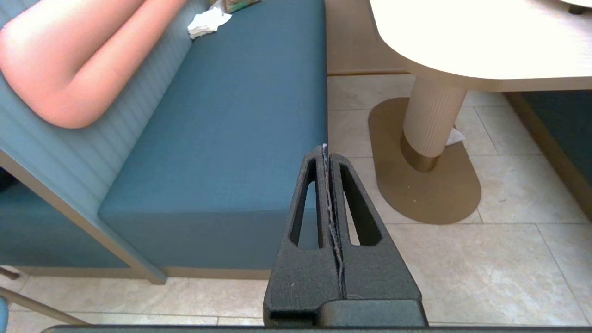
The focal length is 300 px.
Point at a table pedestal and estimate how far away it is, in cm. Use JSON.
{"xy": [426, 176], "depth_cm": 114.6}
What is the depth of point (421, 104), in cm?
100.8
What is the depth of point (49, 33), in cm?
49.3
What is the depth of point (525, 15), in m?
0.477
